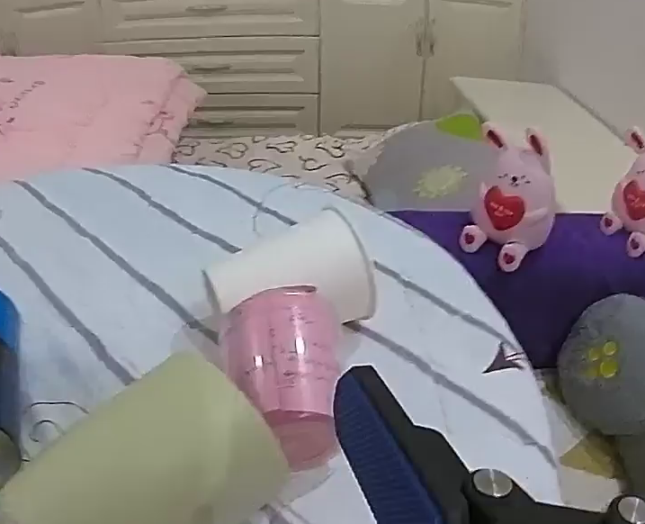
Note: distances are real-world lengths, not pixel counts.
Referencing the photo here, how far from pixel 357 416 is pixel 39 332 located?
28.8 centimetres

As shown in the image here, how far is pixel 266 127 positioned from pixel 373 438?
209.3 cm

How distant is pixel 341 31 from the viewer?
6.302ft

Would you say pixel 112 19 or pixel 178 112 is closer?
pixel 178 112

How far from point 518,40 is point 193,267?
6.542 ft

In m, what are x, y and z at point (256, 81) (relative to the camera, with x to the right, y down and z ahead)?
(-0.228, -0.675, 2.006)

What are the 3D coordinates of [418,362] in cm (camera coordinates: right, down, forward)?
(6.1, 6.0, 33.5)

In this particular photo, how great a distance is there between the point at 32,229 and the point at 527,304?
59.6 cm

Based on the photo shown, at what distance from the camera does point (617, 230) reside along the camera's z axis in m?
0.738

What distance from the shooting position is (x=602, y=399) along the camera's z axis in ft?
2.155

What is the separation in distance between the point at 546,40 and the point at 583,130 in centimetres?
57.0

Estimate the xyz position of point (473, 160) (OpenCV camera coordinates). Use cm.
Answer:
(35.1, -21.8, 121.5)

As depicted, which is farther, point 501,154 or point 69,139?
point 69,139

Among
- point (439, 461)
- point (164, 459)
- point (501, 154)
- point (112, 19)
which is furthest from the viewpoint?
point (112, 19)

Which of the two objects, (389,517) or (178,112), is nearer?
(389,517)

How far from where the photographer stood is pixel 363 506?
25.1cm

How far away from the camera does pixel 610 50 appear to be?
1415mm

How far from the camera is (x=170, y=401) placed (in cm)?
20.4

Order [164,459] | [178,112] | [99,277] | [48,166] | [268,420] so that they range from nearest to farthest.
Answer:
[164,459] < [268,420] < [99,277] < [48,166] < [178,112]

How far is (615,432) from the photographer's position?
65.9 centimetres

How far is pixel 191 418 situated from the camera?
200 millimetres

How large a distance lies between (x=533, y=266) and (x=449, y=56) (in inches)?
60.56

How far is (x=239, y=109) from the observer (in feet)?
6.751
